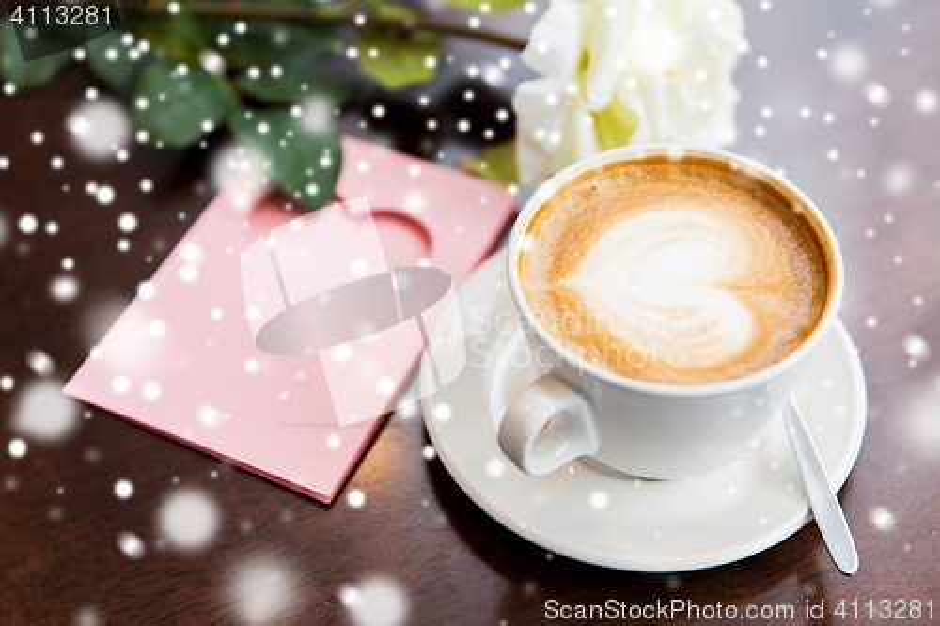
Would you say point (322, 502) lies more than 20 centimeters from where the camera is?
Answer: yes
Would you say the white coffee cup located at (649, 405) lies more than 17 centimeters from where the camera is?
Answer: yes
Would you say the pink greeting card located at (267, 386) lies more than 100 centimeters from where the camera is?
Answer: no
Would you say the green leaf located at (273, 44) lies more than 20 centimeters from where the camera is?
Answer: yes
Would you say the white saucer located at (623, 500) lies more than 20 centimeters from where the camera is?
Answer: yes
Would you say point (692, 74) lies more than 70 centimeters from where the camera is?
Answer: no
